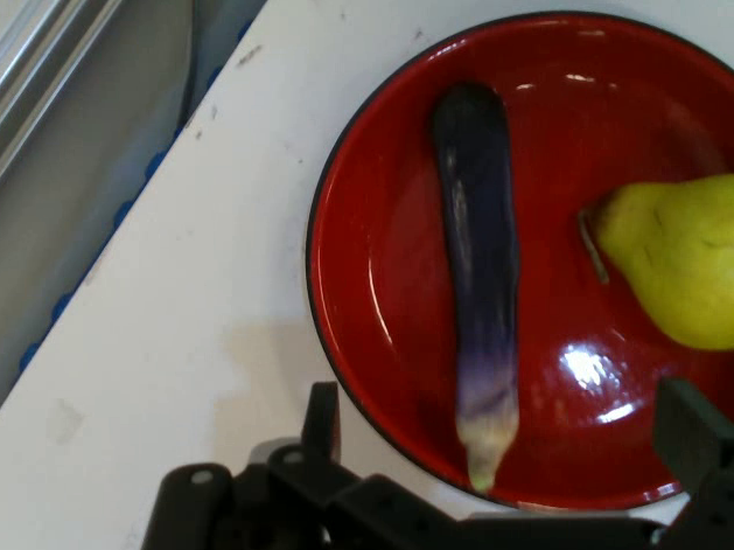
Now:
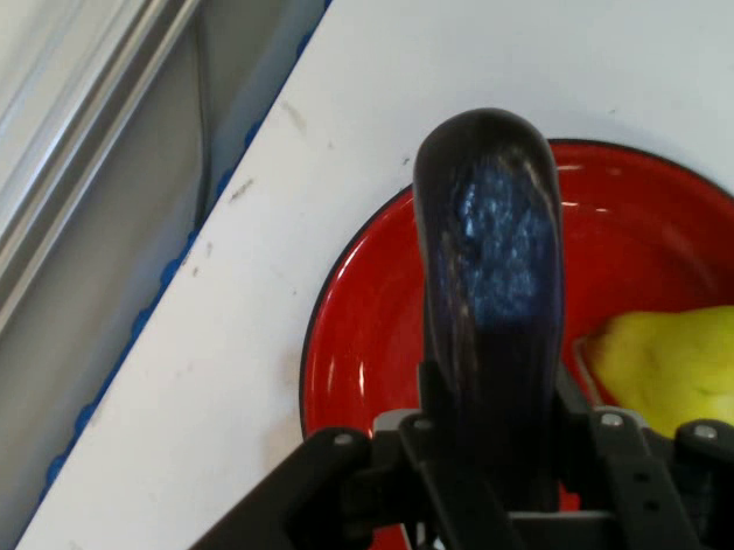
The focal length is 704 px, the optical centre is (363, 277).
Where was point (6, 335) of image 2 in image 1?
out of view
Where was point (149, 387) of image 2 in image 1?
[151, 250]
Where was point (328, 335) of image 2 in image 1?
[338, 198]
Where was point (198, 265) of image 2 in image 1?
[202, 128]
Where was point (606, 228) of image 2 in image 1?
[614, 105]
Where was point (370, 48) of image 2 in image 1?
out of view
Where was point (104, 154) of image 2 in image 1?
[102, 21]
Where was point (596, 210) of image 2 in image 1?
[606, 87]
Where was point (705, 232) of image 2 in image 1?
[710, 110]
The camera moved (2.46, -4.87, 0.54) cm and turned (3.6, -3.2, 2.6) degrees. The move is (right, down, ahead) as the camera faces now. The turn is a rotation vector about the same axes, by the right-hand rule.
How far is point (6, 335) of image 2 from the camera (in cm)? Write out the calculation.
Match in image 1: out of view, so can't triangulate
Estimated depth: about 49.3 cm
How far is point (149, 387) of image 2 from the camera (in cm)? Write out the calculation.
Match in image 1: (151, 250)
Lens distortion: small
With the camera's turn undone = (151, 250) rotated by (-3.6, 3.2, -2.6) degrees = (193, 303)
Parallax in y = 303 - 387 = -84 px
Pixels from centre = 303 - 277 = 26 px
Depth = (focal length * move down - pixels from centre * move ahead) / parallax = (704 * (-4.87) - 26 * 0.54) / (-84) = (-3428.48 - 14.04) / (-84) = -3442.52 / (-84) = 41.0 cm
